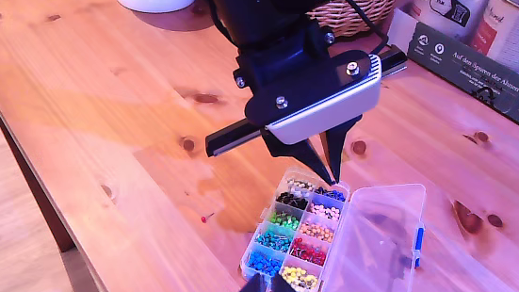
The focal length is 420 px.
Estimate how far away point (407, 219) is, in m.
0.403
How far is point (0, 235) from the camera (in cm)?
128.9
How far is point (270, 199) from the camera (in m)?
0.407
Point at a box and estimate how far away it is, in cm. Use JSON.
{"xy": [365, 270], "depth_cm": 36.1}
